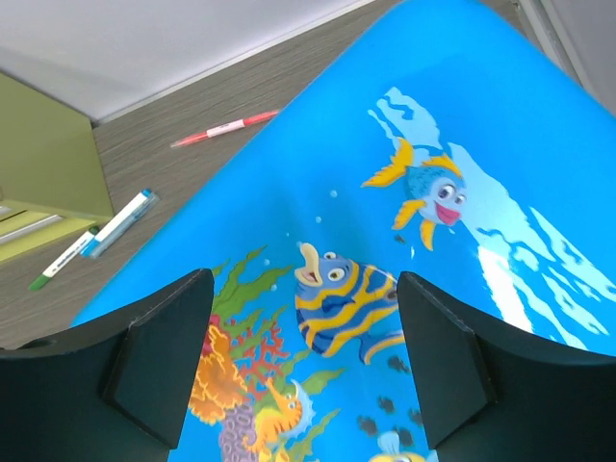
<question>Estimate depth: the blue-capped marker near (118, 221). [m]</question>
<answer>about 0.476 metres</answer>
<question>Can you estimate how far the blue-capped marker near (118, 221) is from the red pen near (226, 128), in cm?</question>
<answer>about 18.1 centimetres</answer>
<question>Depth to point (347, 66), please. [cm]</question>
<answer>about 22.8 centimetres</answer>
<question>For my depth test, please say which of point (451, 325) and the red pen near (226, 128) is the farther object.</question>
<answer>the red pen near (226, 128)</answer>
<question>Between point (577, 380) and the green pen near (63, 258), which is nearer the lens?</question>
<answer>point (577, 380)</answer>
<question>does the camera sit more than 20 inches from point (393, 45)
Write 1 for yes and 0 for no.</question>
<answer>0</answer>
